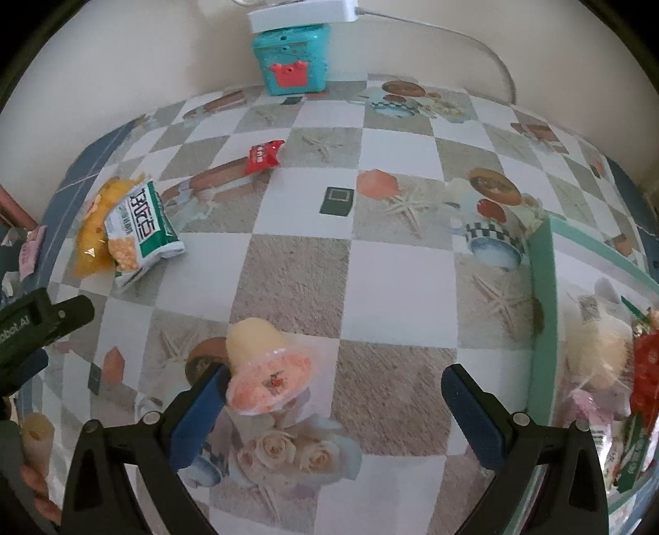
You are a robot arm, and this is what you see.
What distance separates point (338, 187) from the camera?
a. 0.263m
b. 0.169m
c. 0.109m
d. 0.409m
b
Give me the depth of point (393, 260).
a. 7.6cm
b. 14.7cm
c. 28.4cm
b
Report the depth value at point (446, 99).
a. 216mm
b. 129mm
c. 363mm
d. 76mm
a
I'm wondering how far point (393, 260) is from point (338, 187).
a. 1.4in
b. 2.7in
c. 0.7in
b
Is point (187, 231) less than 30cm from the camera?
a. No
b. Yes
b
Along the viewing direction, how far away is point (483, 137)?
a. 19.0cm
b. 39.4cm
a
